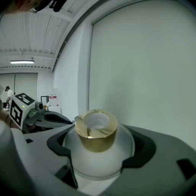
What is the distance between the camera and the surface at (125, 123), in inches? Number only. 16.8
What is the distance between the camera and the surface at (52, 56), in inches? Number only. 64.8
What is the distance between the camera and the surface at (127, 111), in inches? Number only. 16.5
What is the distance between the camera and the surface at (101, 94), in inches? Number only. 23.2
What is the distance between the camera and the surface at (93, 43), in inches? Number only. 24.8
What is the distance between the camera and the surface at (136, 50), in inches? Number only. 12.5
